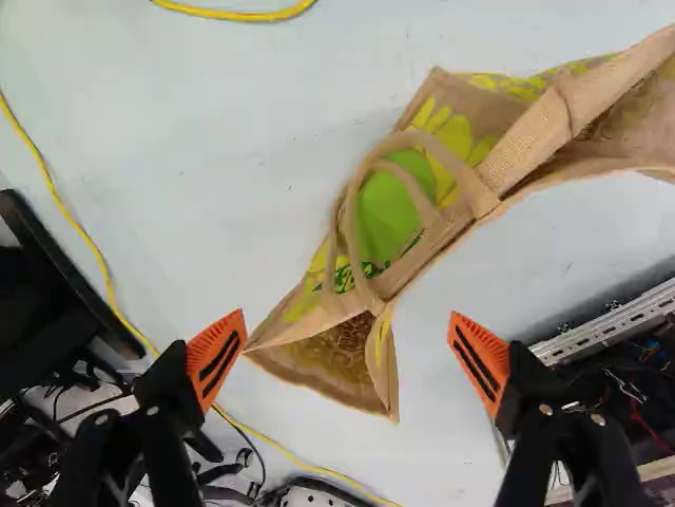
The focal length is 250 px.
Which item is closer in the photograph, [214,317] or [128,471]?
[128,471]

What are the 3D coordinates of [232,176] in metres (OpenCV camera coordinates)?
(-0.234, -0.176, 0.509)

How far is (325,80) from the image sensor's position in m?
0.407

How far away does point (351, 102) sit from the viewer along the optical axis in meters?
0.420

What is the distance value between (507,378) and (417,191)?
8.59 inches

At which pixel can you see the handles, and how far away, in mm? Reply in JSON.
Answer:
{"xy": [459, 168], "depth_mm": 214}

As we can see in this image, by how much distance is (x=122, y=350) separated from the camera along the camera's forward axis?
0.819 metres

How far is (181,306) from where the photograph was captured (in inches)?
28.20

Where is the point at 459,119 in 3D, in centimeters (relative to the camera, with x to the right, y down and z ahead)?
(13.5, -17.6, 30.7)

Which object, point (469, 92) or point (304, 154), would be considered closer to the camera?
point (469, 92)

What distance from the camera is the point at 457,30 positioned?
35.1 cm

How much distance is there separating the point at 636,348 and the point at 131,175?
42.40 inches

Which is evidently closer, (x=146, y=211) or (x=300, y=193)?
(x=300, y=193)

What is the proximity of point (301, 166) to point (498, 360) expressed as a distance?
0.457m

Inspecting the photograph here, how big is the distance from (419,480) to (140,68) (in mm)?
1526

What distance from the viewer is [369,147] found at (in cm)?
45.1

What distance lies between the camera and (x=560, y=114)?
0.563ft

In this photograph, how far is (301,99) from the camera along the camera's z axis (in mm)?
425
